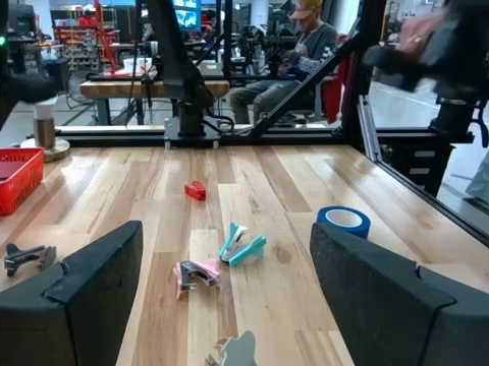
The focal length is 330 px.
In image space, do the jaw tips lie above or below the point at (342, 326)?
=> The jaw tips appear above the point at (342, 326) in the camera image.
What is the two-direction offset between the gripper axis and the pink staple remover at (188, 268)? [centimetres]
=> The alignment correction needed for the pink staple remover at (188, 268) in the gripper's frame is 2.1 cm to the left and 14.5 cm down.
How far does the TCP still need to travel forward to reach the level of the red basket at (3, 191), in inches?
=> It's 13.0 in.
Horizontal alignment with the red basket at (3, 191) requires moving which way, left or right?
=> The red basket at (3, 191)? left.
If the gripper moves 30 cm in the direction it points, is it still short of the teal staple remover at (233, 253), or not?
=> no
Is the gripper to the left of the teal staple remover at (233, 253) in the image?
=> yes
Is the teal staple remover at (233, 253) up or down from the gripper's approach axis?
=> For pointing at the teal staple remover at (233, 253), the required vertical shift in the gripper's own frame is down.
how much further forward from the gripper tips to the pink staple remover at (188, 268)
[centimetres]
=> Still 20.1 cm.
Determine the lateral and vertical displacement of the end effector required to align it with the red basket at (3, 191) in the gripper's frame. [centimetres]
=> Aligning the claw with the red basket at (3, 191) in the gripper's own frame takes 28.5 cm to the left and 10.8 cm down.
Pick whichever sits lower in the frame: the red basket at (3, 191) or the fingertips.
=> In the frame, the fingertips appear lower than the red basket at (3, 191).
